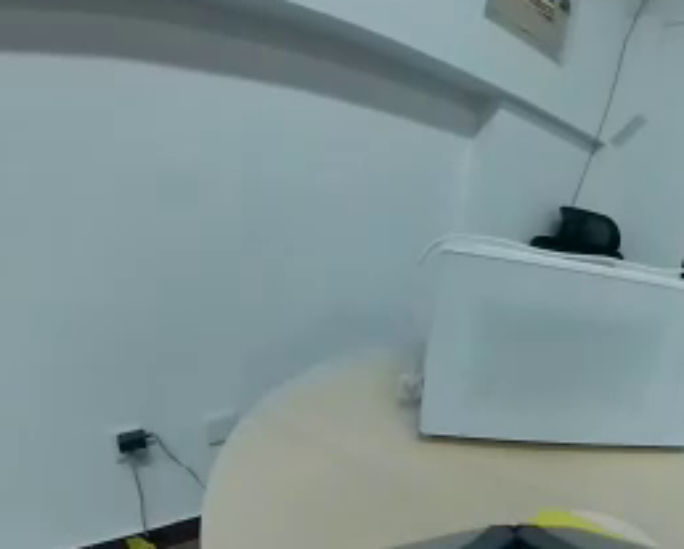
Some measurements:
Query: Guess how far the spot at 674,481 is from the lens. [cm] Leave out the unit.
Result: 34.8
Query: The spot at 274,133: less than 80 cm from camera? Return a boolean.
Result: False
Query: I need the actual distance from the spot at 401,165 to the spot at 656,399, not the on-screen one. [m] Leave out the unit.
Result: 1.047
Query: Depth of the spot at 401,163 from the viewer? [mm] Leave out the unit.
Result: 1284
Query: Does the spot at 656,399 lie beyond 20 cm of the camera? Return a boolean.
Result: True
